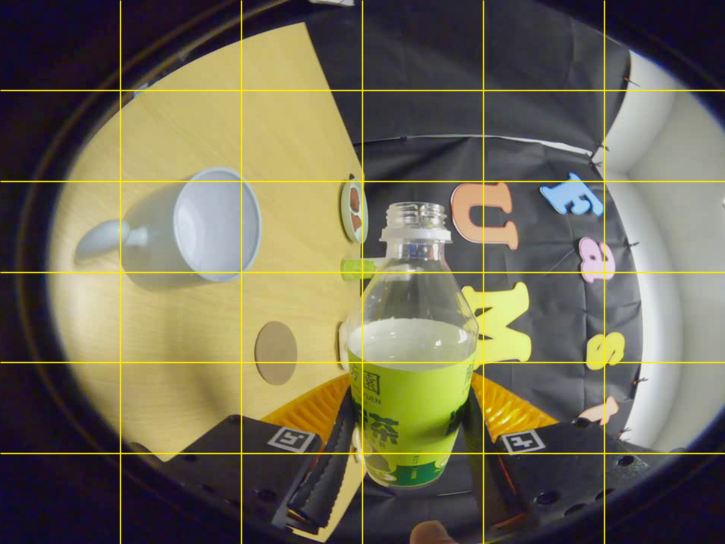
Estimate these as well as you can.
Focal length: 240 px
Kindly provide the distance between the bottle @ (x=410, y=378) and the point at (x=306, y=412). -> About 5.4 cm.
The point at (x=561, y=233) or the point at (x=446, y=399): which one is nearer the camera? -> The point at (x=446, y=399).
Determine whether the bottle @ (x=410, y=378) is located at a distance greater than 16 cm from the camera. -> Nope.
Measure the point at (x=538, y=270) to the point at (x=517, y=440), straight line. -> About 94.2 cm.
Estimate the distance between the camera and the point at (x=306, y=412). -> About 9.3 cm.
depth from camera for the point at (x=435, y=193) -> About 86.0 cm.
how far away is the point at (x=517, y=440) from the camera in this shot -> About 5.0 cm.
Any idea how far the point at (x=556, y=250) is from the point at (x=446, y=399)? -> About 101.4 cm.
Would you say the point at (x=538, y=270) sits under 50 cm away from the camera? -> Nope.
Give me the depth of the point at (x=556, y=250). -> About 75.4 cm.
